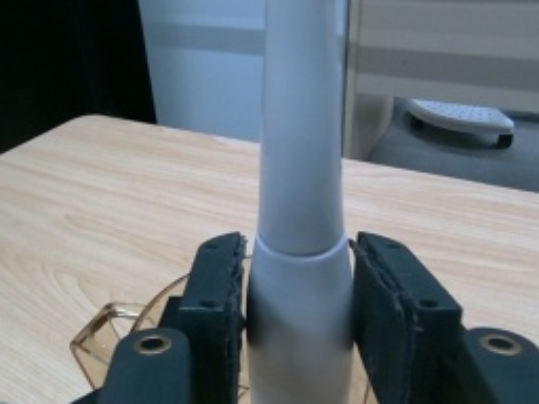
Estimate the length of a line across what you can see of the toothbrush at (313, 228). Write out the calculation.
Real size ≈ 1.6 cm
Edge pixels: (257, 228), (344, 228)
Size in pixels = 344 - 257 = 87 px
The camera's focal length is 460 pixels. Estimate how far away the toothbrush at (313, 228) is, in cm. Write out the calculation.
Depth = focal length × real size / size in pixels = 460 × 1.6 / 87 = 8.5 cm
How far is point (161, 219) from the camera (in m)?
0.36
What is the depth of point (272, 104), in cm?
7.6
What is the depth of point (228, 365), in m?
0.08
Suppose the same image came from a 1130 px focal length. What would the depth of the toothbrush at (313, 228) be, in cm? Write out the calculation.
Depth = focal length × real size / size in pixels = 1130 × 1.6 / 87 = 20.8 cm
